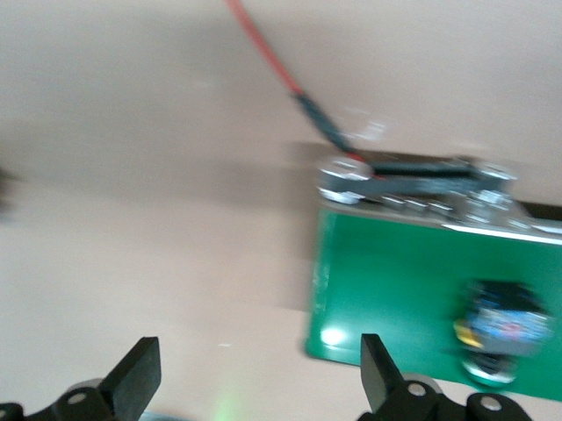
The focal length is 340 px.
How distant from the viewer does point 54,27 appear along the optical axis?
25.0cm

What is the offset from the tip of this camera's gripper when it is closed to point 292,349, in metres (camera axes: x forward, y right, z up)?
(0.236, 0.021, -0.097)

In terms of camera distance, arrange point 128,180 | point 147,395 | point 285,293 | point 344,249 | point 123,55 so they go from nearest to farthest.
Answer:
point 147,395 → point 344,249 → point 123,55 → point 128,180 → point 285,293

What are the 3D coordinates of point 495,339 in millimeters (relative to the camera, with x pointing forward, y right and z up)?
(232, 146, -87)

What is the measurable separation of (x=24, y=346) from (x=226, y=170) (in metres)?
0.45

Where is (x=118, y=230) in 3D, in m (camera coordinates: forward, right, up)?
(0.345, -0.168, -0.016)

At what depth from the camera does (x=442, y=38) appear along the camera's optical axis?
0.703 ft

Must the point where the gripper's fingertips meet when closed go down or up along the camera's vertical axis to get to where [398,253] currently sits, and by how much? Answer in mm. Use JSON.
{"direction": "up", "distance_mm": 37}

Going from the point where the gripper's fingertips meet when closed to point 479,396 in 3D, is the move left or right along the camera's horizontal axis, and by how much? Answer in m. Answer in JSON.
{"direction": "right", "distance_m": 0.069}

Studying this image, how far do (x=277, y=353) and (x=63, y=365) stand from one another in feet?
1.12

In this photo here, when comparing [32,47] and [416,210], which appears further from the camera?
[32,47]

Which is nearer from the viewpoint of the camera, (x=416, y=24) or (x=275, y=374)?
(x=416, y=24)

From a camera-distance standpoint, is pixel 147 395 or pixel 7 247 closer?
pixel 147 395

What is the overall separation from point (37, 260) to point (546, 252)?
0.48 metres

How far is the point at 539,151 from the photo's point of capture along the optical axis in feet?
0.79

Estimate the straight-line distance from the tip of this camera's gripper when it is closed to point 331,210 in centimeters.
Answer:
9.1

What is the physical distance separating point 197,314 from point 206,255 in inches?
3.65

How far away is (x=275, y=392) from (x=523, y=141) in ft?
1.33

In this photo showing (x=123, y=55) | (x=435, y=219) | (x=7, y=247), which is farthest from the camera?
(x=7, y=247)

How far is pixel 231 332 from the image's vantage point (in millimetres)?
402

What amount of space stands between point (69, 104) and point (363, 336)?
29.0 cm

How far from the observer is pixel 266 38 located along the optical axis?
0.23 m

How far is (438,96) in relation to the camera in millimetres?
232

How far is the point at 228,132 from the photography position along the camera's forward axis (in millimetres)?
272

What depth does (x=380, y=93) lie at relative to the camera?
9.34 inches

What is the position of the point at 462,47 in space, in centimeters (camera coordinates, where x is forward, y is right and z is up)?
(21.5, 11.4, 10.7)

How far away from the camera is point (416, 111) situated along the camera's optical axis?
240 mm
